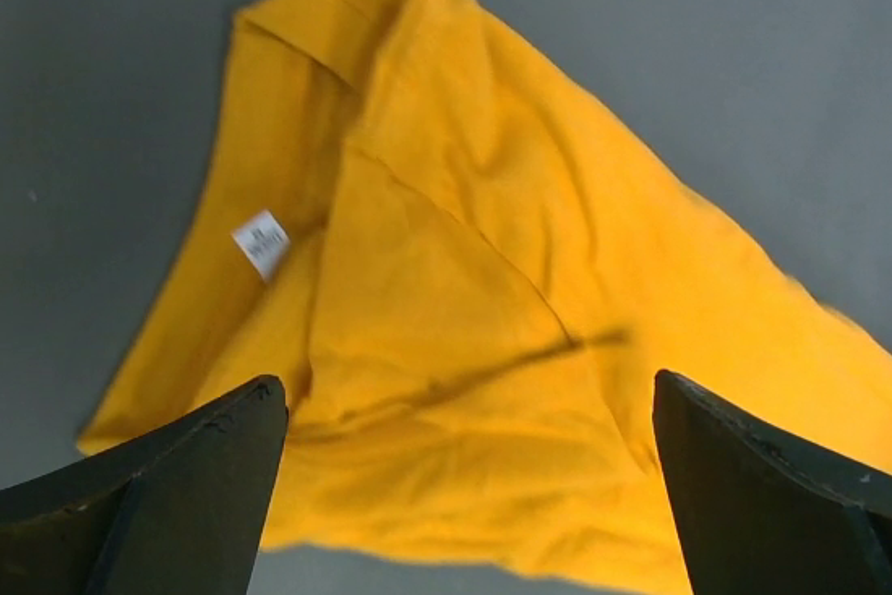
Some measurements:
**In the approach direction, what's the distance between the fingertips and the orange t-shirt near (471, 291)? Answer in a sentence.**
The remaining forward travel before the fingers are even with the orange t-shirt near (471, 291) is 65 mm.

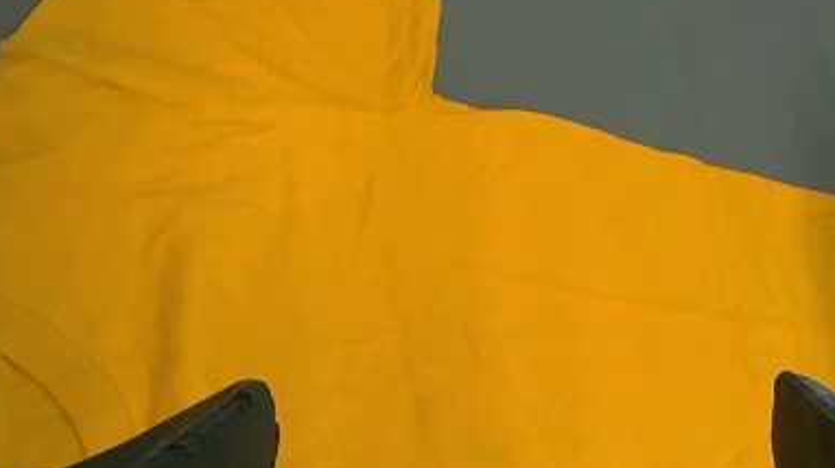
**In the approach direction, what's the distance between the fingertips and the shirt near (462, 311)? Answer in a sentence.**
The remaining forward travel before the fingers are even with the shirt near (462, 311) is 189 mm.

